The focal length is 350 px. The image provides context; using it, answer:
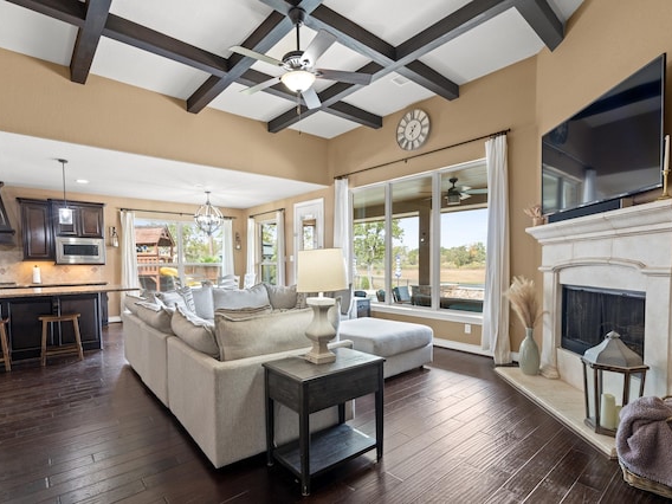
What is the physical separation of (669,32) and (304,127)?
4497 mm

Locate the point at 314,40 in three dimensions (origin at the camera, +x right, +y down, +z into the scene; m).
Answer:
(-0.18, -1.67, 2.75)

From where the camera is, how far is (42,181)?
227 inches

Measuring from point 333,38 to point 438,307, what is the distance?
3665 millimetres

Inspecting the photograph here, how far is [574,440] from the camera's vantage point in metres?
2.41

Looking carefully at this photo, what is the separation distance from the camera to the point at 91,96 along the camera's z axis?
393 cm

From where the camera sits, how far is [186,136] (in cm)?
472

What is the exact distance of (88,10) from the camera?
8.83ft

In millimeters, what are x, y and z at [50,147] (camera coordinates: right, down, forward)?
(-3323, -1217, 3961)

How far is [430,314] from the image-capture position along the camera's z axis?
16.5ft

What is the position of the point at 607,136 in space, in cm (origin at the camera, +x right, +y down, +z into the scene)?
(207, -88, 273)

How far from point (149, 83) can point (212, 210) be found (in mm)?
3380

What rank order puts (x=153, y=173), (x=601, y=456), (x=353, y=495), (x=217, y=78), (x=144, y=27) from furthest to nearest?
(x=153, y=173) > (x=217, y=78) > (x=144, y=27) > (x=601, y=456) > (x=353, y=495)

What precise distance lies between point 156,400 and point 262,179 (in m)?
3.78

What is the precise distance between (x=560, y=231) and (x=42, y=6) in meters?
4.73

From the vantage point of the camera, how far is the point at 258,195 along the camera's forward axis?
7.35m

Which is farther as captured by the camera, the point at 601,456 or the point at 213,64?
the point at 213,64

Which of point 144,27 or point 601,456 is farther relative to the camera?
point 144,27

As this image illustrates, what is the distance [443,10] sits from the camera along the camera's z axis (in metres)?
3.08

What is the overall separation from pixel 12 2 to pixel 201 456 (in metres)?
3.64

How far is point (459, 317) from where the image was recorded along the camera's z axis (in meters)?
4.72

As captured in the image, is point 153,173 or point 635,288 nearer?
point 635,288

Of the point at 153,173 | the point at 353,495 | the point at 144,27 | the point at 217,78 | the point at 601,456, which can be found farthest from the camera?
the point at 153,173
